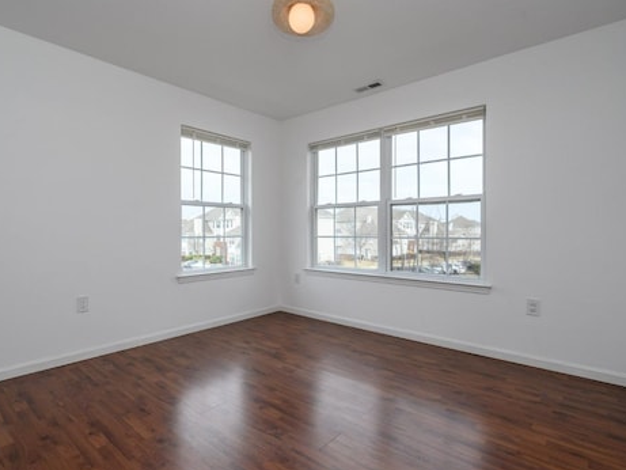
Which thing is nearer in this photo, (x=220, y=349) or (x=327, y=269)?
(x=220, y=349)

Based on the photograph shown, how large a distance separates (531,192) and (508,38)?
123 cm

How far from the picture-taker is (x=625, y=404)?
252 centimetres

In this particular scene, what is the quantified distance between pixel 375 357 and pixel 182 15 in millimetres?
3113

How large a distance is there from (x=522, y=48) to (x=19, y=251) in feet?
14.3

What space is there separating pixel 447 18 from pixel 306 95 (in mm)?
1726

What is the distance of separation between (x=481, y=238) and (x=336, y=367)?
5.82ft

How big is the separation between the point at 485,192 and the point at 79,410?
11.7 ft

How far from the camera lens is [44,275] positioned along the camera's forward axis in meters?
2.76

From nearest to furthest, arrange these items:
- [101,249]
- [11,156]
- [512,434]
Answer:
[512,434], [11,156], [101,249]

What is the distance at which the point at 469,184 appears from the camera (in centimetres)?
352

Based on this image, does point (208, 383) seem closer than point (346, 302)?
Yes

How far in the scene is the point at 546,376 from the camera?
2925 millimetres

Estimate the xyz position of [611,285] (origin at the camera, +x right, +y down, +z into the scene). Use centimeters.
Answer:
(219, 37, 284)

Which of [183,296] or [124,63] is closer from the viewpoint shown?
[124,63]

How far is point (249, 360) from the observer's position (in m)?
3.08

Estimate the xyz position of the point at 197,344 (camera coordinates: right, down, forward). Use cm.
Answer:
(-114, 107, 347)

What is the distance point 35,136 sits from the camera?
8.89 feet

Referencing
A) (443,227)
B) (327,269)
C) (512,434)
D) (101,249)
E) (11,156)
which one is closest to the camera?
(512,434)

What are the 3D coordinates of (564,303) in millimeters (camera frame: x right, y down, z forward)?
(1964, 540, 3013)

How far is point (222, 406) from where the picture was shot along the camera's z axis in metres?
2.28

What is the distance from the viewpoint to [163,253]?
3594mm

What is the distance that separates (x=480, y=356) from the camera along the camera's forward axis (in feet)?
11.0
